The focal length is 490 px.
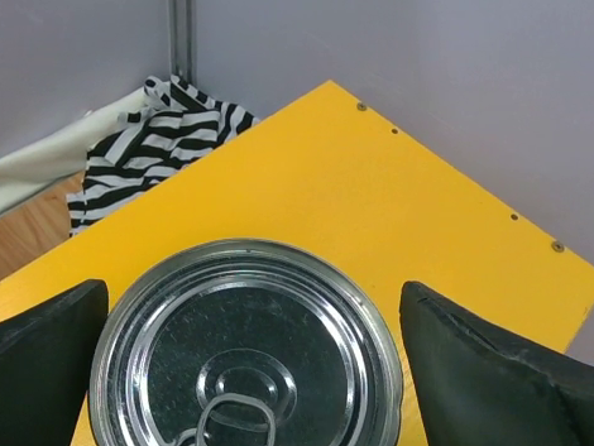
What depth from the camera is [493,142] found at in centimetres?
53.3

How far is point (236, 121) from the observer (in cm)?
79.7

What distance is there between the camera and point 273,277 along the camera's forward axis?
0.146 metres

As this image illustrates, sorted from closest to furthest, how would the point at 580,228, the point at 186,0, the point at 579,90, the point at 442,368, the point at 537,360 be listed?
the point at 537,360 < the point at 442,368 < the point at 579,90 < the point at 580,228 < the point at 186,0

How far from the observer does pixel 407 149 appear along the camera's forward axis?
356 millimetres

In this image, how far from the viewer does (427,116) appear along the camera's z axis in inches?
22.47

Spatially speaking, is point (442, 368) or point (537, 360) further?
point (442, 368)

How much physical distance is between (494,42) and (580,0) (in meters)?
0.078

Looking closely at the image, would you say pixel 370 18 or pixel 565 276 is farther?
pixel 370 18

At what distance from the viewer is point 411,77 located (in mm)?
557

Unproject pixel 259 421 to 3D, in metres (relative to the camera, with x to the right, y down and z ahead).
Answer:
(-0.010, 0.052, 0.127)

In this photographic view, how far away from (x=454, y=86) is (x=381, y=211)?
274 millimetres

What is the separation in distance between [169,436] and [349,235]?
0.651ft

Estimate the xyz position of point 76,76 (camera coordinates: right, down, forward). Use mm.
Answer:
(-314, -209, 685)

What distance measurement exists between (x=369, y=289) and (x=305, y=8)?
44.1 cm

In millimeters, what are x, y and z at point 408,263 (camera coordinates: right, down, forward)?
(67, 24, 299)

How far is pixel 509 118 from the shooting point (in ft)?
1.662

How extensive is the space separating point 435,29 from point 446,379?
1.552 ft

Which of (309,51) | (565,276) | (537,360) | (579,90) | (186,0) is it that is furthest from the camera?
(186,0)

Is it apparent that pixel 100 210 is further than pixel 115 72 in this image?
No

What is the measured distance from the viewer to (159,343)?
133mm

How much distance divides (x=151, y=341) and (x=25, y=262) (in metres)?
0.589

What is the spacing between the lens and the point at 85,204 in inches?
27.01
